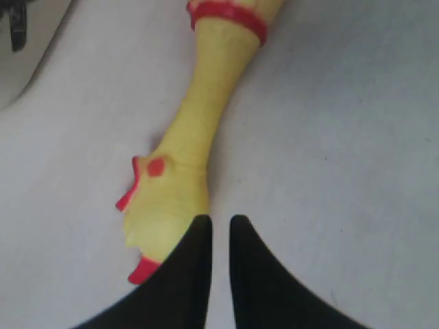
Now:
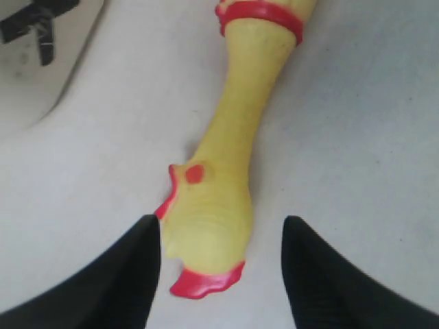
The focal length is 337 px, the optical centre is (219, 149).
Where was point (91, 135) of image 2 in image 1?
[57, 123]
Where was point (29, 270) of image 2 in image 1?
out of view
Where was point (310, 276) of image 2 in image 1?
on the gripper
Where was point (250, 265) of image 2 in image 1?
hidden
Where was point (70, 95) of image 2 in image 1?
[38, 82]
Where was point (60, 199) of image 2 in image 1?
[24, 184]
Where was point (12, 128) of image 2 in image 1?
out of view
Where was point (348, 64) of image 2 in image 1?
[311, 65]
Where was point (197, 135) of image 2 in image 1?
[163, 127]
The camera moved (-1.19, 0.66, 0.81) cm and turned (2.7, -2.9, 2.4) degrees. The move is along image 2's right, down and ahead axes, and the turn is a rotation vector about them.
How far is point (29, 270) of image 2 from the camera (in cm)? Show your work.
In image 1: out of view, so can't triangulate
Estimated depth ≈ 20.6 cm
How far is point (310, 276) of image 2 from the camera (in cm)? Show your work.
In image 1: it moves with the camera, so can't triangulate
Estimated depth ≈ 8.8 cm
